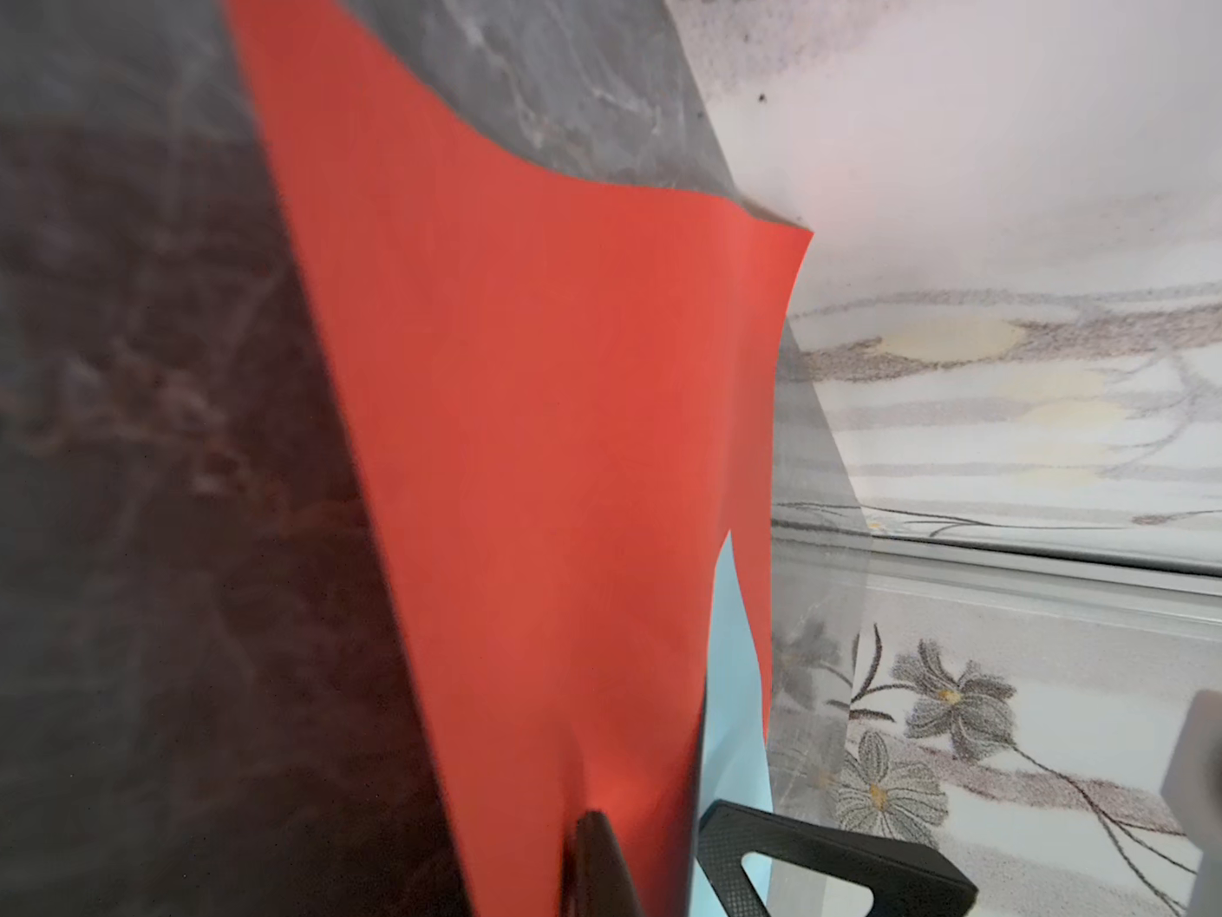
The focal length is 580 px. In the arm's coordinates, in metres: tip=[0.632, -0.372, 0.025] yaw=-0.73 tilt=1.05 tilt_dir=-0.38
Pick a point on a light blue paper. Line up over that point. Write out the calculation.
Light blue paper: pixel (736, 753)
Where the gripper would land: (540, 836)
Offset right in the picture ≈ 0.100 m
Offset up in the picture ≈ -0.034 m (as if seen from straight overhead; perspective puts the point's pixel above the landing spot)
Picture right, in the arm's axes = (cos(yaw), sin(yaw)) = (cos(-0.73), sin(-0.73)) = (0.745, -0.667)
Picture up, in the arm's axes = (-sin(yaw), cos(yaw)) = (0.667, 0.745)
Move = offset right × picture right + offset up × picture up = 0.100 × (0.745, -0.667) + (-0.034) × (0.667, 0.745) = (0.052, -0.092) m
Goal = tip + move = (0.632, -0.372) + (0.052, -0.092) = (0.684, -0.464) m
Length of the move = √(0.052² + (-0.092)²) = 0.106 m
Lined up to begin with (within 0.02 m)? 0.106 ≥ 0.02, so no
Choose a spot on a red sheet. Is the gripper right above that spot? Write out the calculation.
Red sheet: pixel (638, 316)
Where the gripper would land: (540, 836)
Offset right in the picture ≈ 0.024 m
Offset up in the picture ≈ 0.081 m
Picture right, in the arm's axes = (cos(yaw), sin(yaw)) = (cos(-0.73), sin(-0.73)) = (0.745, -0.667)
Picture up, in the arm's axes = (-sin(yaw), cos(yaw)) = (0.667, 0.745)
Move = offset right × picture right + offset up × picture up = 0.024 × (0.745, -0.667) + 0.081 × (0.667, 0.745) = (0.072, 0.044) m
Goal = tip + move = (0.632, -0.372) + (0.072, 0.044) = (0.704, -0.328) m
Length of the move = √(0.072² + 0.044²) = 0.084 m
Lined up (within 0.02 m)? 0.084 ≥ 0.02, so no
